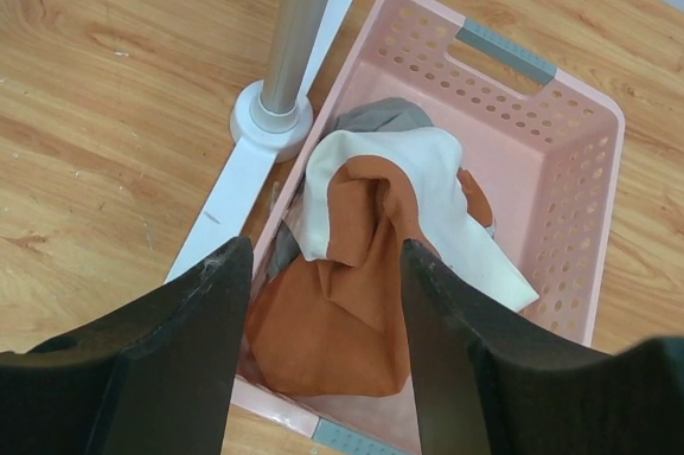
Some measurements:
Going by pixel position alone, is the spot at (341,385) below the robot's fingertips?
yes
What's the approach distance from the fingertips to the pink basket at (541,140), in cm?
23.2cm
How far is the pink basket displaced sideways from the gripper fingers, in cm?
right by 17.3cm
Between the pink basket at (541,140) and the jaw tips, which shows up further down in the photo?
the jaw tips
